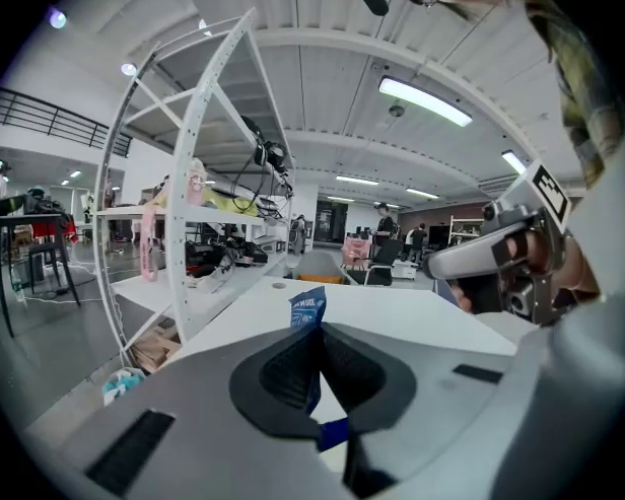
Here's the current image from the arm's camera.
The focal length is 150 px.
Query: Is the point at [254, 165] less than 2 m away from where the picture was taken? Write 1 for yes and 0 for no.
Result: 1
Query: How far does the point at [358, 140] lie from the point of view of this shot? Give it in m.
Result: 2.60 m
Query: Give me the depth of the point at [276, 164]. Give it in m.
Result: 0.88 m
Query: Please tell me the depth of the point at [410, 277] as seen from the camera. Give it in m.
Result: 3.60 m
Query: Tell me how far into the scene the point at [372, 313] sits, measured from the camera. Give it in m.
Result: 0.45 m
